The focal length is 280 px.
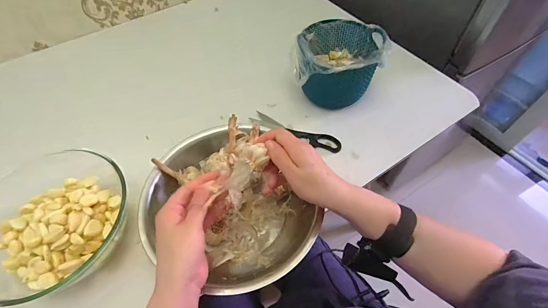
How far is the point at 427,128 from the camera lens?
69.7 centimetres

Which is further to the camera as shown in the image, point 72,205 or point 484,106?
point 484,106

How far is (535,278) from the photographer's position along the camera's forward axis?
289 mm

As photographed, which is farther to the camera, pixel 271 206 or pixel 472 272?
pixel 271 206

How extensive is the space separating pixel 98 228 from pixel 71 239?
0.122 feet

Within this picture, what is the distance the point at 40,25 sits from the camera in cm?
71.1

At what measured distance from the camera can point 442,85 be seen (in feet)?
2.068

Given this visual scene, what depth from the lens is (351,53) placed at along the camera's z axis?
629 mm

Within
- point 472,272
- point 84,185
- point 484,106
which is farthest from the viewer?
point 484,106

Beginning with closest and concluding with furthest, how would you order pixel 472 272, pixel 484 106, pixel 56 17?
pixel 472 272 → pixel 56 17 → pixel 484 106

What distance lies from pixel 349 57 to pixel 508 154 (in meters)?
1.075

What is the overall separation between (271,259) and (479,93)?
3.720 ft

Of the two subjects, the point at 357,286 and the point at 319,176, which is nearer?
the point at 319,176

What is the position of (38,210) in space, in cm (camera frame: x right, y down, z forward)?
(-35.6, 8.5, 43.0)

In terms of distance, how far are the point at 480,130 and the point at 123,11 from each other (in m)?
1.505

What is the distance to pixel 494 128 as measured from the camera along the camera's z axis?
1.276 m

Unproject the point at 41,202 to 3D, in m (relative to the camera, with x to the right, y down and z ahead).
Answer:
(-0.363, 0.076, 0.444)

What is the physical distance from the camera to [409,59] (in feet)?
2.234

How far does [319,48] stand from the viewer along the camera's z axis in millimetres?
623

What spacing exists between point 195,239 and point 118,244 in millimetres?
193

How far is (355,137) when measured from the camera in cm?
93.0

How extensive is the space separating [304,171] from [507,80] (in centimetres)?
111.9

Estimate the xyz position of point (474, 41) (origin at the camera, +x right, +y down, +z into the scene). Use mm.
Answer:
(471, -263, 667)
